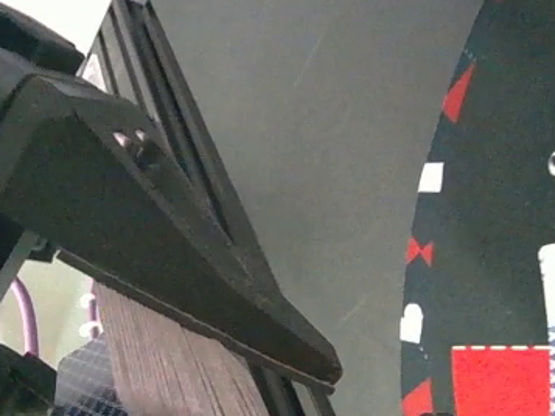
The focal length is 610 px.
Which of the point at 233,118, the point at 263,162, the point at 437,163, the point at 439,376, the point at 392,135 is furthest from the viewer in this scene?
the point at 233,118

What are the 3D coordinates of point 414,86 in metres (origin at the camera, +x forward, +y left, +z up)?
(0.268, -0.058, 0.052)

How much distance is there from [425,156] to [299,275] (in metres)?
0.088

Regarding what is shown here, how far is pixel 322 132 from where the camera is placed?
312 mm

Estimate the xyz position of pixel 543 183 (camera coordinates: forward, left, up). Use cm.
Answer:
(21.0, -8.8, 0.8)

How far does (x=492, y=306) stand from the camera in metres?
0.214

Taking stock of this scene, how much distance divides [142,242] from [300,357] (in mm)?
41

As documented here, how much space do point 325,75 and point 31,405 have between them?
229 millimetres

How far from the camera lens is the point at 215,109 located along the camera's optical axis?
0.410m

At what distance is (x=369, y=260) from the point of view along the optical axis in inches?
10.54

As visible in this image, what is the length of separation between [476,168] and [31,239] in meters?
0.161

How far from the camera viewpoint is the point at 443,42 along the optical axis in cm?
26.0

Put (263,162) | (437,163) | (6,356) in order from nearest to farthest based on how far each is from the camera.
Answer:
(6,356) < (437,163) < (263,162)

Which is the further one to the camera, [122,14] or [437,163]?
[122,14]

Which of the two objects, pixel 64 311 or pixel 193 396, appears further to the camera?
pixel 64 311

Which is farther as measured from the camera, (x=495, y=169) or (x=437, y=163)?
(x=437, y=163)

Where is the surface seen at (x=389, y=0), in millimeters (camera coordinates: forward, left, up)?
(293, -52, 97)

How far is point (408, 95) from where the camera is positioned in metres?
0.270

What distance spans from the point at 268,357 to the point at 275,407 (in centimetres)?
19.5

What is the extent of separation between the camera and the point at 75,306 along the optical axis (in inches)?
20.72

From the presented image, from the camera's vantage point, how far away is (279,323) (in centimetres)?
11.4

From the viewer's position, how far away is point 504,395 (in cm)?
20.3
